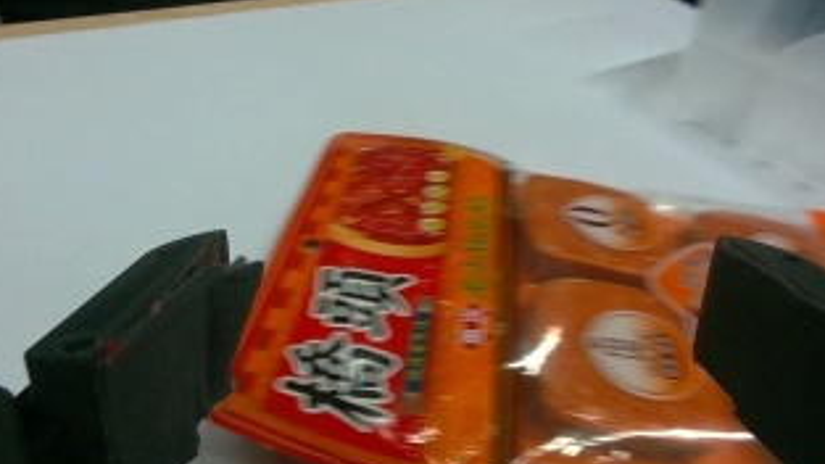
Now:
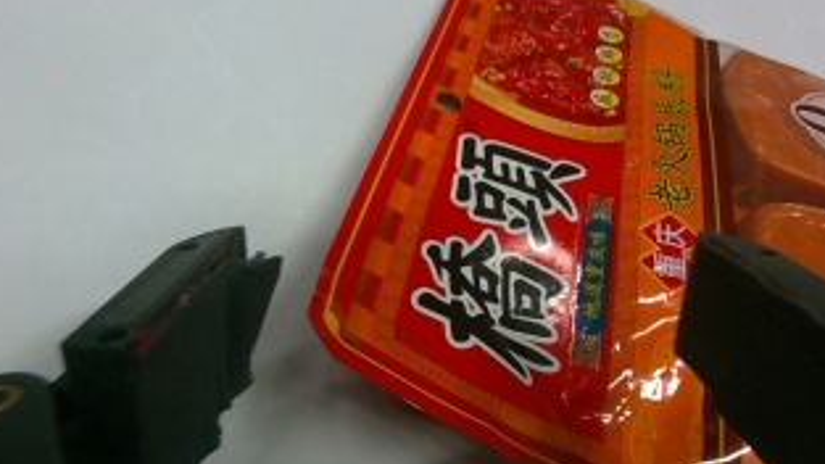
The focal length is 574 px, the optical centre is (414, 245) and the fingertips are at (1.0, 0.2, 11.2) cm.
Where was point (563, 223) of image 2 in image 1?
[398, 318]
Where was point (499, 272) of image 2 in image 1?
[347, 359]
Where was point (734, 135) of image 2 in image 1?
[524, 237]
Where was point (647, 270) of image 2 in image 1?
[456, 342]
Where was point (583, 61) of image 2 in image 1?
[417, 200]
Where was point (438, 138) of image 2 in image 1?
[304, 272]
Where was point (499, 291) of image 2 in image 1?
[347, 372]
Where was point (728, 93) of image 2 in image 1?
[521, 207]
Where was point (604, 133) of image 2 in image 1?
[431, 249]
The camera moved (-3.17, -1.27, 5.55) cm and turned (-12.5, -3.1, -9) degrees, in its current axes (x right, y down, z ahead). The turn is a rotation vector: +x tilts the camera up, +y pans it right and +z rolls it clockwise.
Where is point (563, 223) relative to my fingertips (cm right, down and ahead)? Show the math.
Match in image 1: (398, 318)
Lens distortion: small
With the camera's turn undone = (398, 318) rotated by (12.5, 3.1, 9) degrees = (428, 192)
Shift in x = 428 - 563 = -135 px
Pixels from centre = 428 - 414 = 14 px
Depth = (focal length * move right - pixels from centre * move ahead) / shift = (574 * (-3.17) - 14 * 5.55) / (-135) = (-1819.58 - 77.7) / (-135) = -1897.28 / (-135) = 14.1 cm
Right of the camera = (x - centre x) * depth / focal length = (563 - 414) * 14.1 / 574 = 3.7 cm
Down from the camera = (y - centre y) * depth / focal length = (223 - 245) * 14.1 / 574 = -0.5 cm
Offset = (right, down, depth) - fingertips = (3.7, -0.5, 14.1) - (1.0, 0.2, 11.2) = (2.7, -0.7, 2.9) cm
Between the fingers? no
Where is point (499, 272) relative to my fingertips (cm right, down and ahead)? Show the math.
Match in image 1: (347, 359)
Lens distortion: small
With the camera's turn undone = (347, 359) rotated by (12.5, 3.1, 9) degrees = (372, 223)
Shift in x = 372 - 499 = -127 px
Pixels from centre = 372 - 414 = -42 px
Depth = (focal length * move right - pixels from centre * move ahead) / shift = (574 * (-3.17) - (-42) * 5.55) / (-127) = (-1819.58 - (-233.1)) / (-127) = -1586.48 / (-127) = 12.5 cm
Right of the camera = (x - centre x) * depth / focal length = (499 - 414) * 12.5 / 574 = 1.9 cm
Down from the camera = (y - centre y) * depth / focal length = (272 - 245) * 12.5 / 574 = 0.6 cm
Offset = (right, down, depth) - fingertips = (1.9, 0.6, 12.5) - (1.0, 0.2, 11.2) = (0.9, 0.4, 1.3) cm
Between the fingers? maybe
